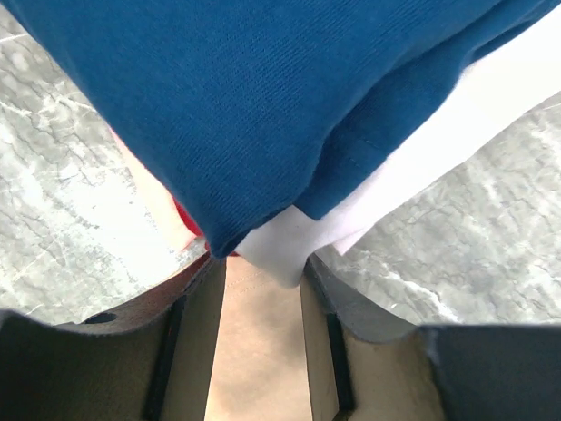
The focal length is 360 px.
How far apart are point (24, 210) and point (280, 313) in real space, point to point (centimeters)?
14.8 centimeters.
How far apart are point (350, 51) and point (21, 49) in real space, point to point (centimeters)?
19.1 centimeters.
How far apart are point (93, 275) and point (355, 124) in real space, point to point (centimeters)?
16.4 centimeters.
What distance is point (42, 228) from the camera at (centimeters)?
18.7 centimeters.
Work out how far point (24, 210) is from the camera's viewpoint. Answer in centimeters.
18.6 centimeters.
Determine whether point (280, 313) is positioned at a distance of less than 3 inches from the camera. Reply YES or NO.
NO.
